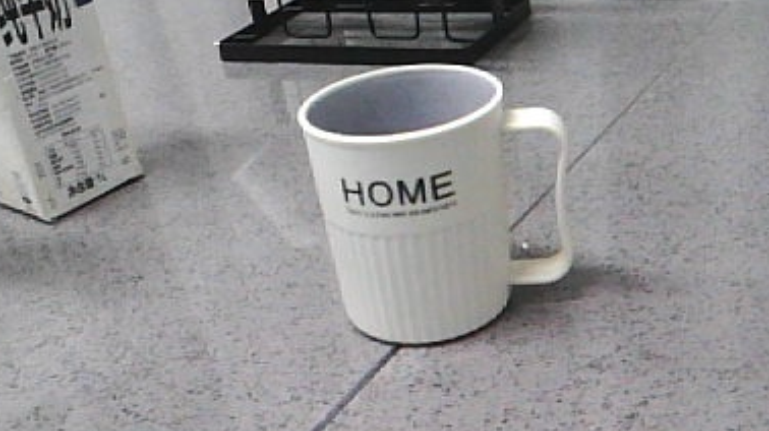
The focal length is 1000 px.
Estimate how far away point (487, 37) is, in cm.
73.4
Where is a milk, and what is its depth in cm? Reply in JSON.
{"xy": [29, 78], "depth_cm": 54.6}
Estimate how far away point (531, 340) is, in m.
0.420
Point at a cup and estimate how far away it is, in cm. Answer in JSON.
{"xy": [409, 212], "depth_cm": 38.4}
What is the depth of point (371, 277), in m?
0.409
